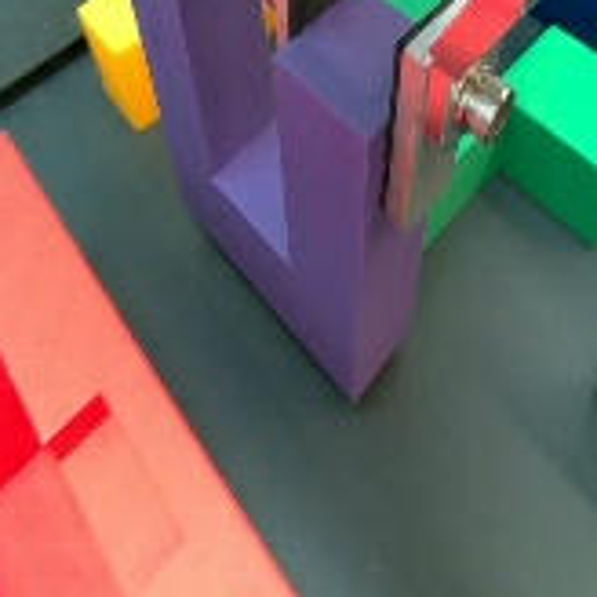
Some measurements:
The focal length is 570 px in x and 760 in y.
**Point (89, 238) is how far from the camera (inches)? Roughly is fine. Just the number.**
10

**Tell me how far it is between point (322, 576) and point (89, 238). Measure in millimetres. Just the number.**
148

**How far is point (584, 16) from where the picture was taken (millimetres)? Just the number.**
268

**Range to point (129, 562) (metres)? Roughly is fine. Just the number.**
0.15

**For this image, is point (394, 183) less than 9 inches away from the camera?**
Yep

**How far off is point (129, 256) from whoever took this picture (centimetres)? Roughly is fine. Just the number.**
25

